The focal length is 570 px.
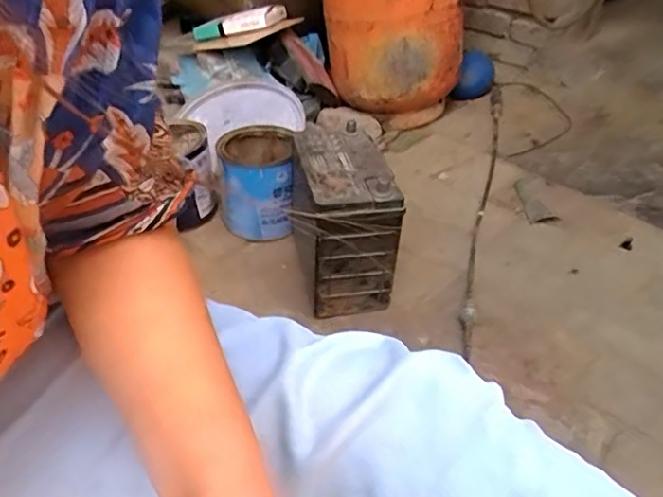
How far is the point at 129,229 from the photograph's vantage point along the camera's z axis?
320mm

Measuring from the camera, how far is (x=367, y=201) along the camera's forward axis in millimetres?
791

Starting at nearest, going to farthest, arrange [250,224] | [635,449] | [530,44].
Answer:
[635,449] → [250,224] → [530,44]

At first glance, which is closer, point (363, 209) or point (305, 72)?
point (363, 209)

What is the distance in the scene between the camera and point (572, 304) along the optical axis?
906 millimetres

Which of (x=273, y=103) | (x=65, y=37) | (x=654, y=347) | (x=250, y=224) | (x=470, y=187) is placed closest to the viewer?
(x=65, y=37)

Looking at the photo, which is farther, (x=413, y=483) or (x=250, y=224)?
(x=250, y=224)

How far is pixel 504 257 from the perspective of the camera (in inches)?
38.72

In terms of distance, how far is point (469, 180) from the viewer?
1.236 meters

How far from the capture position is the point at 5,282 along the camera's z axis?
0.255 meters

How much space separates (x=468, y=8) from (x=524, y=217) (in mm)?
911

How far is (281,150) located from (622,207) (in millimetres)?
670

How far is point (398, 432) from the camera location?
333 mm

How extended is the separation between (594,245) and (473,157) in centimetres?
40.4

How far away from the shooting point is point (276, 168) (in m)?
0.968

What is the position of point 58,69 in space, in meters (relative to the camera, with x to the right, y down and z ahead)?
(-0.111, -0.072, 0.225)

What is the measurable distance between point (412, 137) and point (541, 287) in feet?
2.089

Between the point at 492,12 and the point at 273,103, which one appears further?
the point at 492,12

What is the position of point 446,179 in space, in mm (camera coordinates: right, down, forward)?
(239, -144, 1208)

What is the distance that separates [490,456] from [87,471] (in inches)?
9.98

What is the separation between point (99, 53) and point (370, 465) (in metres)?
0.261

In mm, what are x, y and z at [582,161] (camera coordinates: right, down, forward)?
(546, -190, 1282)

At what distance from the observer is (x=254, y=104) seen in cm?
135.7
